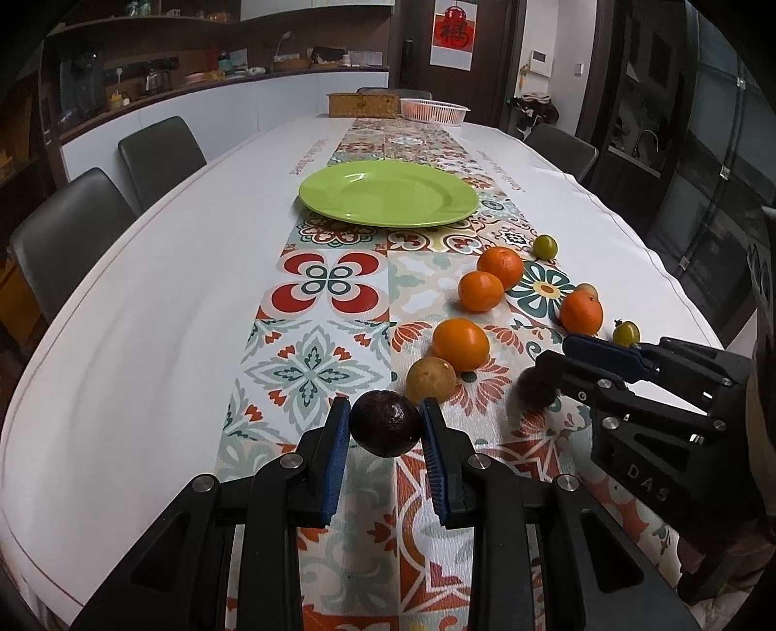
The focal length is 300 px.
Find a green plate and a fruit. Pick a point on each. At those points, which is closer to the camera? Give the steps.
Green plate: at (389, 193), depth ≈ 35.3 cm
Fruit: at (459, 340), depth ≈ 17.1 cm
Depths: 17.1 < 35.3
Answer: fruit
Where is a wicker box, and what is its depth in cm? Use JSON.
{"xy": [343, 104], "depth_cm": 84.6}
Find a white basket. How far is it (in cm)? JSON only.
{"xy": [421, 110], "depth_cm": 84.4}
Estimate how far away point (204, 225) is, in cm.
30.6
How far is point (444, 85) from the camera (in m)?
1.745
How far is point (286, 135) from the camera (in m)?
0.657
